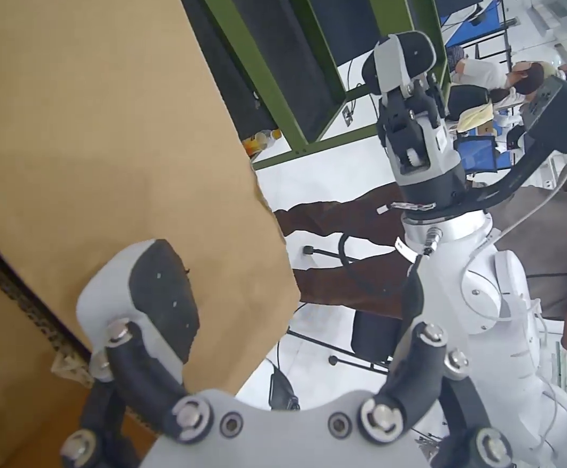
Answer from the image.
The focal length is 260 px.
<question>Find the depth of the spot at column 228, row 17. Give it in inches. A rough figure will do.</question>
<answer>approx. 22in</answer>
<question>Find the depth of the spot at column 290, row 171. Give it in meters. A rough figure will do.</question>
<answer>approx. 1.39m</answer>
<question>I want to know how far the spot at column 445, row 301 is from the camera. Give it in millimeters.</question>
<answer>approx. 94mm</answer>
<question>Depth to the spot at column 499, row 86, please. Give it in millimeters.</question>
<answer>approx. 1783mm</answer>
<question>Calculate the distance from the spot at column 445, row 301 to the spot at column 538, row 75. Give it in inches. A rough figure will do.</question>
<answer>approx. 103in</answer>
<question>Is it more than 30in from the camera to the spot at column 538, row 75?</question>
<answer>yes</answer>
